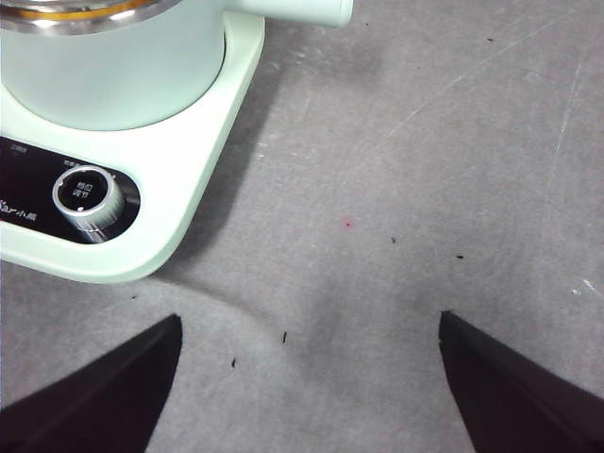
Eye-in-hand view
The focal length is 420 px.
Operator: Tell me the distance from the camera to the steamer at x=114, y=76. [cm] Leave out the unit.
Robot: 23.7
Operator: Any idea how far the surface at x=349, y=238 is from the steamer at x=114, y=76 in cm? Leave out the unit.
Robot: 18.9
Operator: As seen in the photo, which lies farther from the camera: the surface at x=83, y=303 or the surface at x=92, y=77?
Robot: surface at x=83, y=303
Operator: Judging from the image, how far is the surface at x=288, y=429 from the surface at x=83, y=303 in cm? Leave out the unit.
Robot: 15.7
